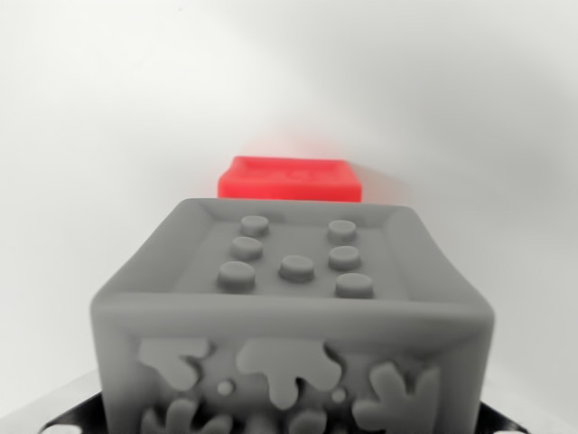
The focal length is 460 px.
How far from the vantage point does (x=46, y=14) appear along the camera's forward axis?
0.200 meters

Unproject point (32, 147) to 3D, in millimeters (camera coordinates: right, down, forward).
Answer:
(-123, -33, 216)

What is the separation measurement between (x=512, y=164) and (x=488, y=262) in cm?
5.0

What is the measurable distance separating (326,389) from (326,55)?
16.6cm

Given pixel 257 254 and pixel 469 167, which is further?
pixel 469 167

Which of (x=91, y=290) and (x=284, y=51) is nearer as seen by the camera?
(x=284, y=51)

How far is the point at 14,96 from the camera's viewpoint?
20.9 centimetres

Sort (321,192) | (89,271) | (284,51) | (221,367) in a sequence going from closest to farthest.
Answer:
(221,367)
(321,192)
(284,51)
(89,271)

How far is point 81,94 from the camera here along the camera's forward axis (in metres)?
0.209

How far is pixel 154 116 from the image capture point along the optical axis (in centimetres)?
21.2

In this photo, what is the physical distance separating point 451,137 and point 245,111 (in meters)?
0.096

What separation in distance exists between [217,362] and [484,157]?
0.185 m

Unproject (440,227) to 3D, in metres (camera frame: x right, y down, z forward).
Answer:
(0.071, 0.004, 0.226)

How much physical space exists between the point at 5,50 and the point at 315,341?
211 mm

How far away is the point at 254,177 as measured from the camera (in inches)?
6.74

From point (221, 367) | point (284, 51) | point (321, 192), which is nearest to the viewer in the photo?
point (221, 367)

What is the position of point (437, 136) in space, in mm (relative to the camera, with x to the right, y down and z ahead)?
(66, -38, 214)

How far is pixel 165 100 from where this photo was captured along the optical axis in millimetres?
210

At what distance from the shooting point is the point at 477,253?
230 millimetres

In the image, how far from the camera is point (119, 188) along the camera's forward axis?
22.1cm

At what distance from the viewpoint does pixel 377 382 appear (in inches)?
2.76

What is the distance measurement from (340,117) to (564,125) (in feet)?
0.337

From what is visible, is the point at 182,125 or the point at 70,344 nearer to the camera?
the point at 182,125
